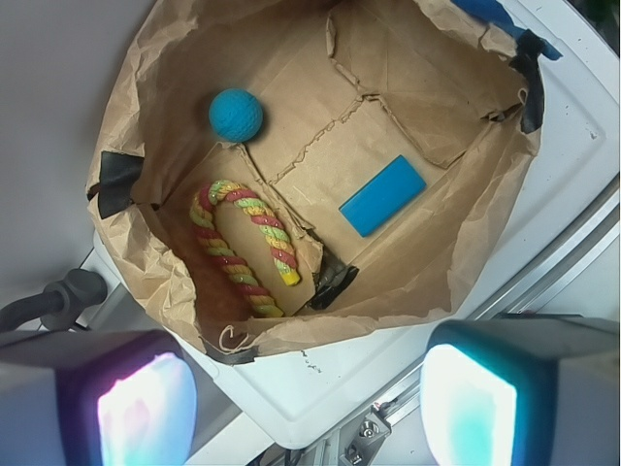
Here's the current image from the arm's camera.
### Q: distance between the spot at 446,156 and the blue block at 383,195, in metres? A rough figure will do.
0.06

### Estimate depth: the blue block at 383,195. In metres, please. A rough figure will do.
0.24

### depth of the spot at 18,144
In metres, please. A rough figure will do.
0.21

